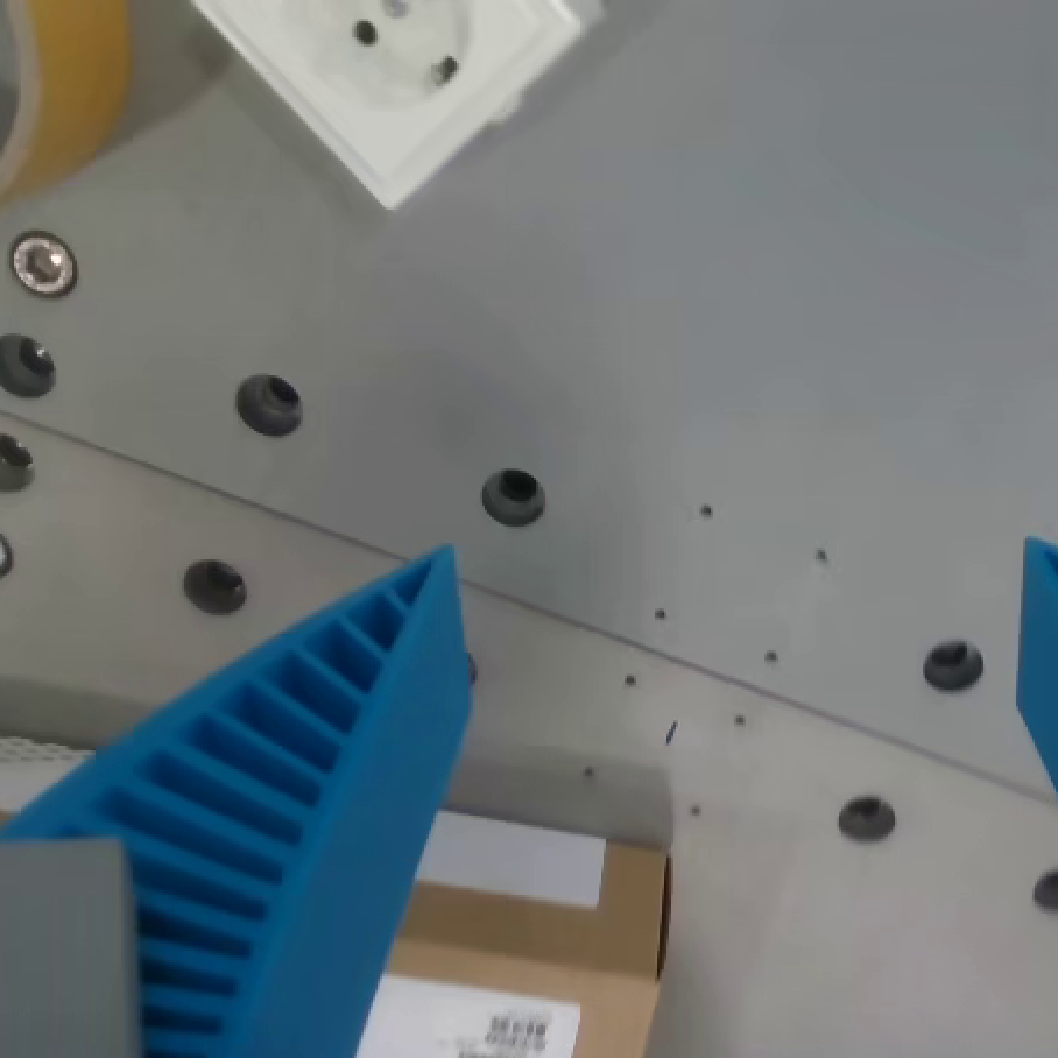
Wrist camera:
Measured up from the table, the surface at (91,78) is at 22 millimetres.
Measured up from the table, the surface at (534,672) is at 0 millimetres.
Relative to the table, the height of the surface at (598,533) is 0 millimetres.
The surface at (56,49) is 41 millimetres above the table.
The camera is 371 millimetres above the table.
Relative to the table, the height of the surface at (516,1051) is 63 millimetres.
